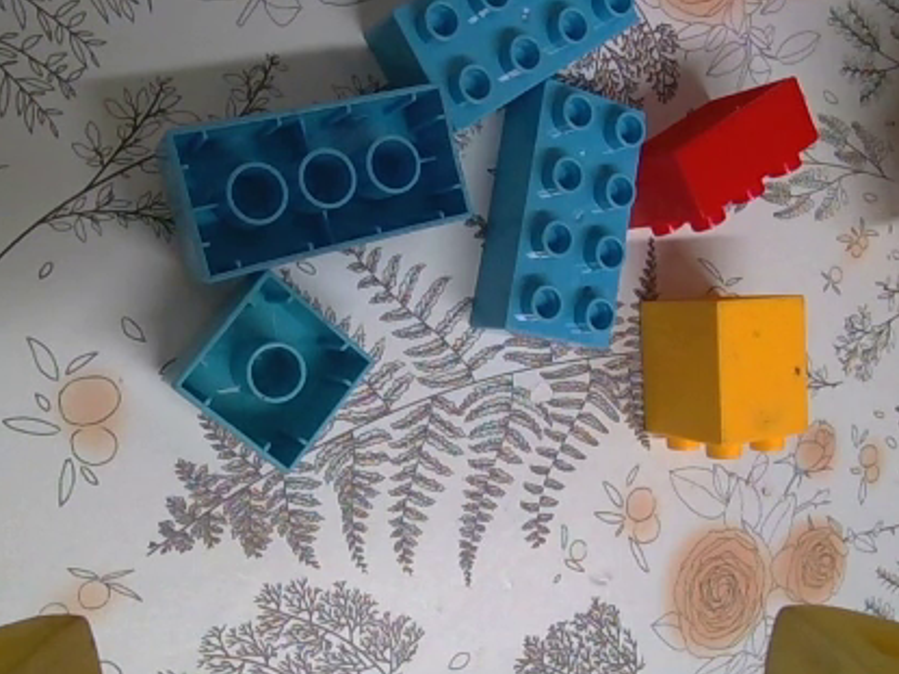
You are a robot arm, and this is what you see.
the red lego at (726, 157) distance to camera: 9 in.
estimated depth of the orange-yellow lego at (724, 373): 9 in.
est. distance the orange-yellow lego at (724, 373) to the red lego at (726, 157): 2 in.
